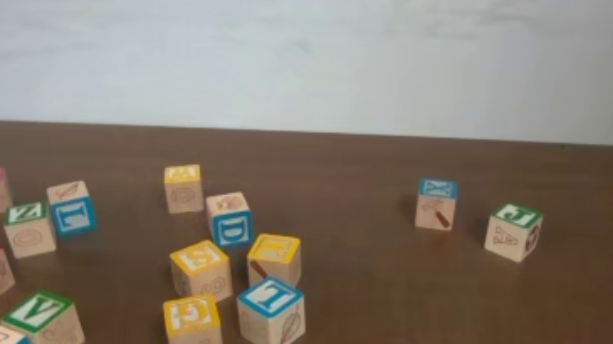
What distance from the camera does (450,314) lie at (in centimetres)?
35.9

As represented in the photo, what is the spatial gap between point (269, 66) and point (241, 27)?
0.050m

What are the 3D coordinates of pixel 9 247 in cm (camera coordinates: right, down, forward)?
(-23.7, 6.1, 43.5)

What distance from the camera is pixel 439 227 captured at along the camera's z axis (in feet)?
1.491

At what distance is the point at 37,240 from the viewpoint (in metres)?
0.420

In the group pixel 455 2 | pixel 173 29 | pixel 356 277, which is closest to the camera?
pixel 356 277

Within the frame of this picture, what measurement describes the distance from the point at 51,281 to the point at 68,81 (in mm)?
324

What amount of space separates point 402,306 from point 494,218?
0.108 metres

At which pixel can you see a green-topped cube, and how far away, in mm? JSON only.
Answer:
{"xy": [513, 232], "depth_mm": 408}

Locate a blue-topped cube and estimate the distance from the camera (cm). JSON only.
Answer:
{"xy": [439, 203], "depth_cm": 45.1}

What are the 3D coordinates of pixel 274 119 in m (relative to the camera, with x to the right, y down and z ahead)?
(-0.036, -0.059, 0.637)

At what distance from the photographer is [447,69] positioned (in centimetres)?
58.5

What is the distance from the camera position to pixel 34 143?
2.023 ft

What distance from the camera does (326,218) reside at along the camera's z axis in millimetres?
471

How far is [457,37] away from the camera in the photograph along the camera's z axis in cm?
56.8

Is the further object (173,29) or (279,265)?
(173,29)

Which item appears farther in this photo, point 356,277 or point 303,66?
point 303,66

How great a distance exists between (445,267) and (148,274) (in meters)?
0.222

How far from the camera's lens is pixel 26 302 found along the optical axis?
0.328 meters
